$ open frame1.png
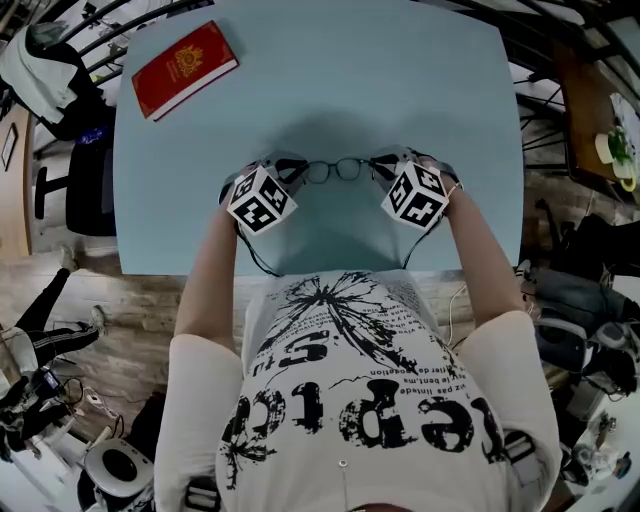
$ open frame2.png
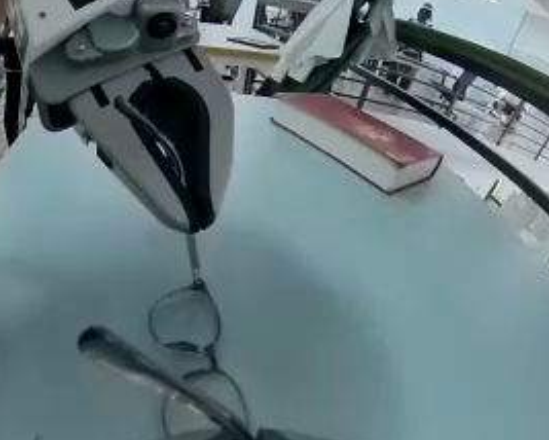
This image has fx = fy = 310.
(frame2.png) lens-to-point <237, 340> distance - 0.22 m
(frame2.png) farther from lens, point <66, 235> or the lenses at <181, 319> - Point <66, 235>
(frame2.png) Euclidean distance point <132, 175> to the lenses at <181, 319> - 0.11 m
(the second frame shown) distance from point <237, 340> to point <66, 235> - 0.19 m
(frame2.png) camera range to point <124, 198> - 0.32 m
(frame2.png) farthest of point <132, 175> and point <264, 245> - Point <264, 245>
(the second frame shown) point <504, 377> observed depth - 0.24 m
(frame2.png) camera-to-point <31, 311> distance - 0.19 m
